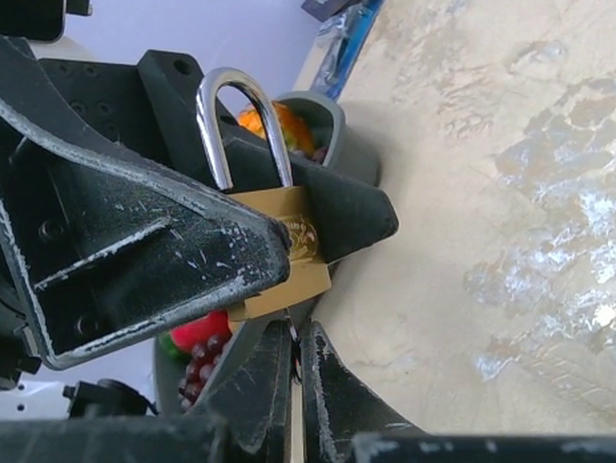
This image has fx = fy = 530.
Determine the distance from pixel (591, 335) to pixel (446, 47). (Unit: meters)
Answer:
0.307 m
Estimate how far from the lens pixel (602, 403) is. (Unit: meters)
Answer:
0.225 m
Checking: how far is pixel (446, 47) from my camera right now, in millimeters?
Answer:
468 mm
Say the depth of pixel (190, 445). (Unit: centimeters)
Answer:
3.2 cm
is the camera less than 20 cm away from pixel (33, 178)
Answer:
yes
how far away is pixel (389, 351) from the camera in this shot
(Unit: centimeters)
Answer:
36.1 cm
